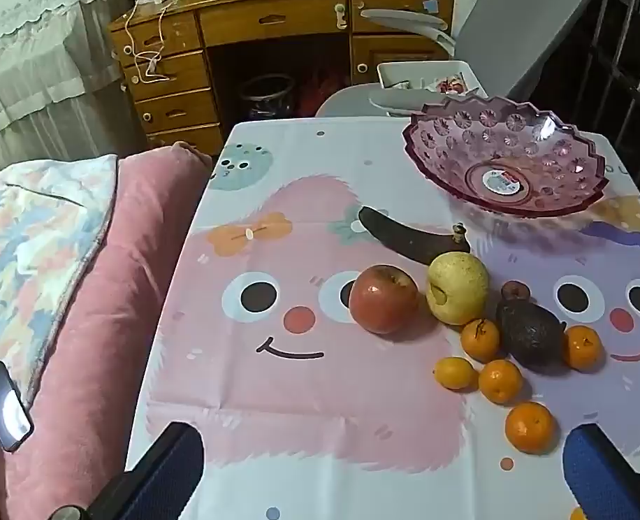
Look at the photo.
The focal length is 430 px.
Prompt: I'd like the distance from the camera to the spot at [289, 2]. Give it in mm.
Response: 1207

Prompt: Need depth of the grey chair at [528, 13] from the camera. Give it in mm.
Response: 705

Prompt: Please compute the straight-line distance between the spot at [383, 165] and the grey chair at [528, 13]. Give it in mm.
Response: 503

